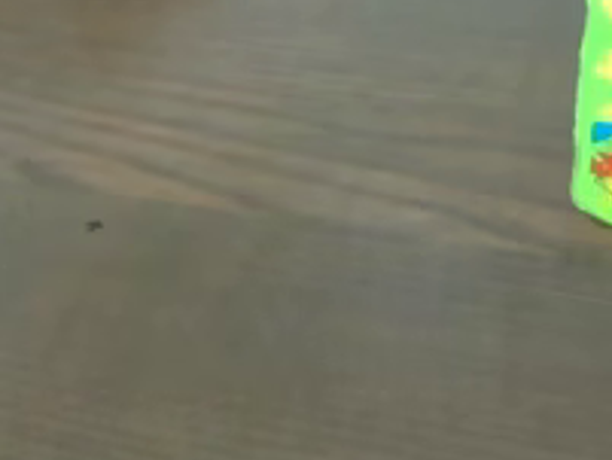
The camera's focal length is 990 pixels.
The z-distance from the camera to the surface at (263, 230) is 34.9 centimeters.
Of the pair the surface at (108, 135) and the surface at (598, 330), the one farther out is the surface at (108, 135).
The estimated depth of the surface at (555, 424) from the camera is 26.8 centimeters.
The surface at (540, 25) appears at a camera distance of 42.7 centimeters.
